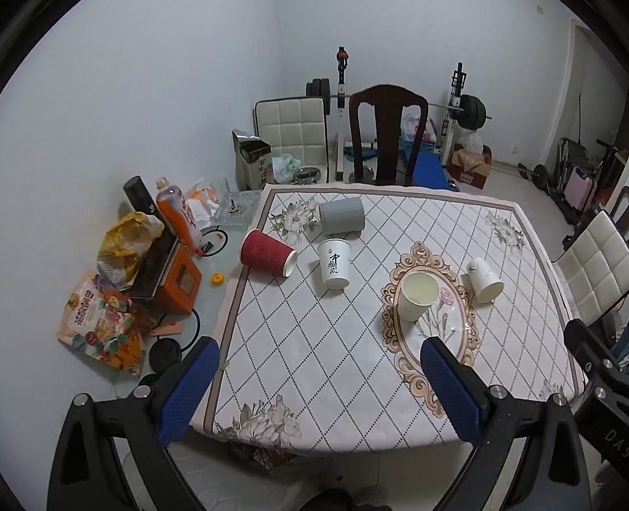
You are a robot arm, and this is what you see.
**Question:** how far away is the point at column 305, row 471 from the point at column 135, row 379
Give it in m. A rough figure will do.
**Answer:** 0.50 metres

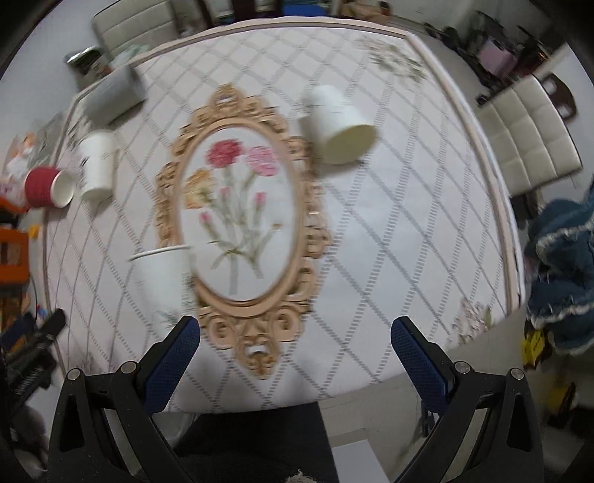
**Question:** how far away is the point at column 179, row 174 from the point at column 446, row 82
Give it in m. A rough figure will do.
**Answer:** 0.54 metres

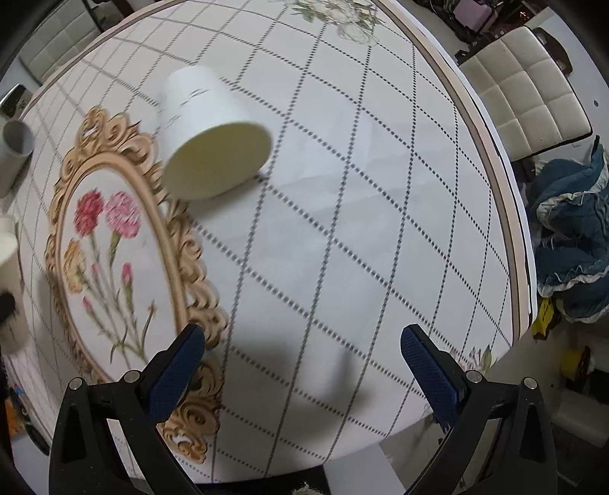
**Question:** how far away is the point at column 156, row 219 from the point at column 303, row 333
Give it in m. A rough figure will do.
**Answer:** 0.15 metres

